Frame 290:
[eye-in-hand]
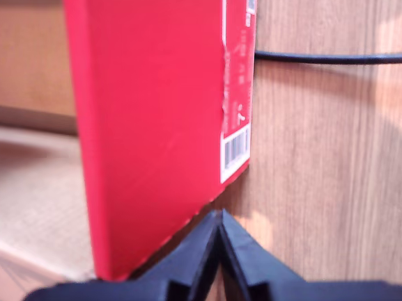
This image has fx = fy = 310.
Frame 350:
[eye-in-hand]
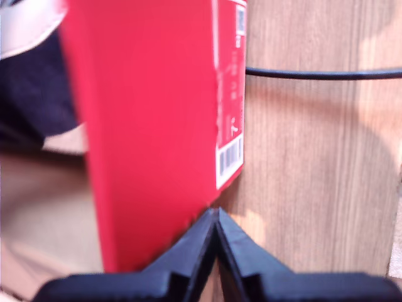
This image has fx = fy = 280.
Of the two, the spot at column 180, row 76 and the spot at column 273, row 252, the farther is the spot at column 273, row 252.
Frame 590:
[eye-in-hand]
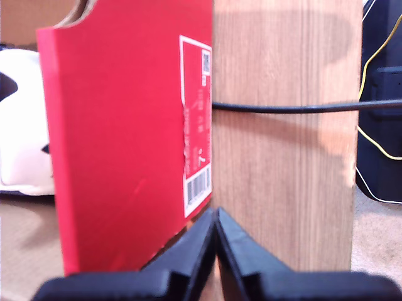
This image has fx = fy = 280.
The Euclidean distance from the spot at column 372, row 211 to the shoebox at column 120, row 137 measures 36.3 inches.
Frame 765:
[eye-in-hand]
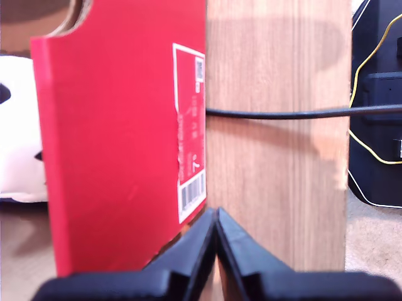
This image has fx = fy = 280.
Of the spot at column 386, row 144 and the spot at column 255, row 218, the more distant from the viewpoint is the spot at column 386, row 144.
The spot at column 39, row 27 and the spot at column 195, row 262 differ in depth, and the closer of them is the spot at column 195, row 262.
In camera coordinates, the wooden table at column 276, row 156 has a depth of 6.6 inches.
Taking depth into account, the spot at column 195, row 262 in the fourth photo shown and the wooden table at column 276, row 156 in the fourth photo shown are 4.0 inches apart.
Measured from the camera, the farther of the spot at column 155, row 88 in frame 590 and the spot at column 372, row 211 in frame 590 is the spot at column 372, row 211 in frame 590.
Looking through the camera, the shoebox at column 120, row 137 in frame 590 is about 3.7 inches away.
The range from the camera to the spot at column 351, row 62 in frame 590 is 5.8 inches.
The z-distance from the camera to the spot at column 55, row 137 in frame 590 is 2.9 inches.
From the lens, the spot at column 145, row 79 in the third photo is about 4.1 inches away.
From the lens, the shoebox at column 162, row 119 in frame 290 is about 3.5 inches away.
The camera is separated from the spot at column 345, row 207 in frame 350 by 6.2 inches.
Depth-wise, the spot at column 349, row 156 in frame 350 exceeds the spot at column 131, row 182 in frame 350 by 2.6 inches.
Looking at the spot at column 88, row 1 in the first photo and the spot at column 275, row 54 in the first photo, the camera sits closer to the spot at column 88, row 1 in the first photo.
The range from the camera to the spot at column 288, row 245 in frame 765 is 6.8 inches.
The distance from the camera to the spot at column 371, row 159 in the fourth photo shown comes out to 28.2 inches.
